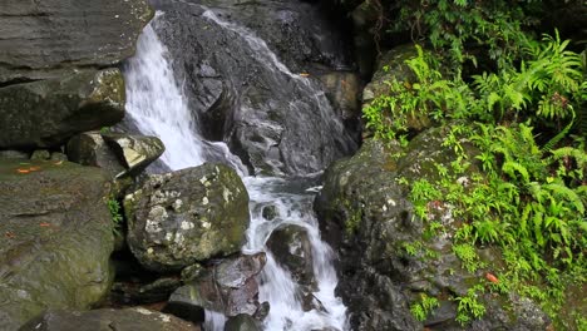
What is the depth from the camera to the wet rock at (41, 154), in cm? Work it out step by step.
Edge pixels: (30, 155), (50, 155)
Real span across the view ~ 26.4 cm
Span in pixels = 50 - 30 = 20 px
Focal length ~ 520 px
Distance = focal length * real span / span in pixels = 520 * 26.4 / 20 = 686.4 cm
